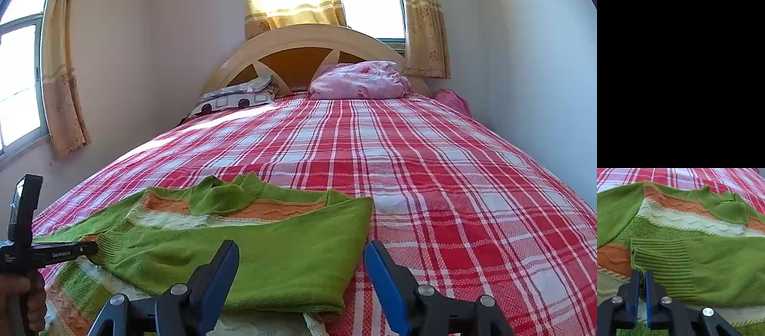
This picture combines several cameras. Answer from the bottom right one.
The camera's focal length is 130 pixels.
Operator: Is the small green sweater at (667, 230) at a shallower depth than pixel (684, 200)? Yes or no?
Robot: Yes.
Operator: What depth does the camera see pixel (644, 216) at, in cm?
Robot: 16 centimeters.
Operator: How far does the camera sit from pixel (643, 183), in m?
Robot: 0.20 meters.
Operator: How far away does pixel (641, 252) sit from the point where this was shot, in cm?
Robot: 13 centimeters.
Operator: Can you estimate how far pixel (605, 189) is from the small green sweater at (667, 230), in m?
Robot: 0.15 meters.
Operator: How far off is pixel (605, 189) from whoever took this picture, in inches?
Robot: 8 inches.
